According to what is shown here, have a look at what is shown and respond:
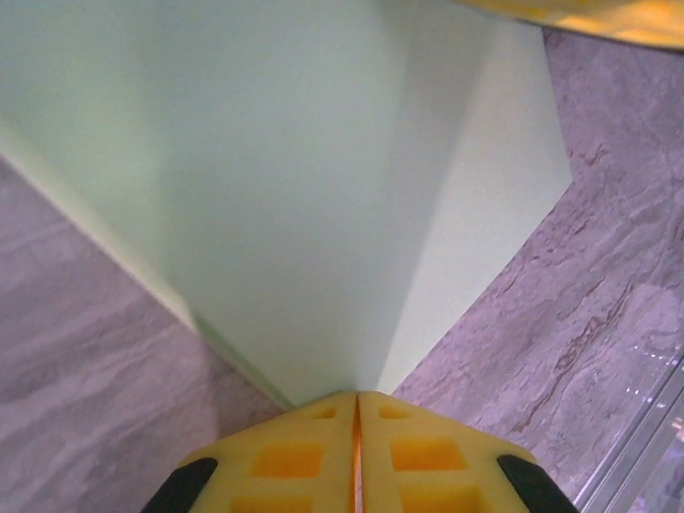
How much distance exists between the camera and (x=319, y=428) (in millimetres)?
73

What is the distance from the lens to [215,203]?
0.065 metres

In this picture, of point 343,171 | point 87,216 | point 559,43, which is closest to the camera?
point 87,216

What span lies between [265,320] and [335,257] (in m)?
0.018

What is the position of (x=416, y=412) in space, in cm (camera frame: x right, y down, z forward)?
(1.3, 2.9, 7.9)

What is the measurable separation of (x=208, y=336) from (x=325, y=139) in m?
0.039

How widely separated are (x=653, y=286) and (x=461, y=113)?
0.144 metres

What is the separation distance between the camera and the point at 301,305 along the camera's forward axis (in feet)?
0.260

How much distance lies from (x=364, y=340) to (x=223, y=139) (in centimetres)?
5.0

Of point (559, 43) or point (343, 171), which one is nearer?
point (343, 171)

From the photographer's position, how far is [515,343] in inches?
4.93

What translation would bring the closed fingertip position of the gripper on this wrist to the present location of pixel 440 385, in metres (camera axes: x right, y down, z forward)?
(0.023, -0.001, 0.017)

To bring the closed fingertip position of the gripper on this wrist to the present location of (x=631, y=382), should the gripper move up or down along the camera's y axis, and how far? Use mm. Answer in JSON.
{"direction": "down", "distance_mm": 22}

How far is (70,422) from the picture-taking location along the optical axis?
6.1 centimetres

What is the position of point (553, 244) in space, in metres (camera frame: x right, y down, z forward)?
(0.061, -0.004, 0.123)

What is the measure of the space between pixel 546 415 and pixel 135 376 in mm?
140

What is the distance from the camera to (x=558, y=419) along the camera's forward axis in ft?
0.513

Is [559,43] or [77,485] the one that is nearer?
[77,485]

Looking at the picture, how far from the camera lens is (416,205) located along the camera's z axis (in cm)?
8.9

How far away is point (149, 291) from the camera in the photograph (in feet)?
0.207

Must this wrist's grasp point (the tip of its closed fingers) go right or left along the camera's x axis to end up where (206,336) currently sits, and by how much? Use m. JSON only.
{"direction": "left", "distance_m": 0.025}

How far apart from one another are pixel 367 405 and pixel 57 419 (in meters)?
0.051

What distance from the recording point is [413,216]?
8.9 centimetres

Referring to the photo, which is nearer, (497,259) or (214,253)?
(214,253)

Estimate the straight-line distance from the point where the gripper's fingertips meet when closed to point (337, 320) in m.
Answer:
0.024

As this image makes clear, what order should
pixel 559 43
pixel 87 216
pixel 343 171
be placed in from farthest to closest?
1. pixel 559 43
2. pixel 343 171
3. pixel 87 216

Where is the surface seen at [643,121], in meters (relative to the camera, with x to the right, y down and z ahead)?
(0.097, -0.044, 0.136)
